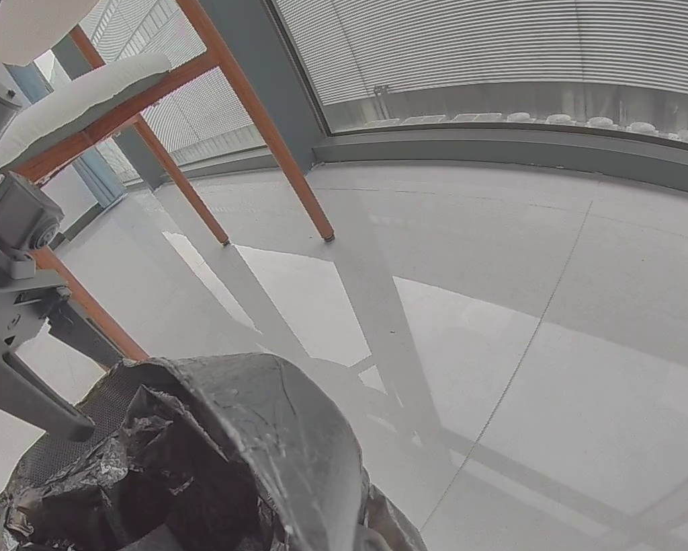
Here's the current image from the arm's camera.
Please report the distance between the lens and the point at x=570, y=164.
61.9 cm
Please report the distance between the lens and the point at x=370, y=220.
72.5 cm
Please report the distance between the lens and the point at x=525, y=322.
40.1 cm
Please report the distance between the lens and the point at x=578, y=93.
59.6 cm
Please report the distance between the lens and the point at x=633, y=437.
24.9 cm
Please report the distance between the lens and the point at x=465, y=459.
30.2 cm
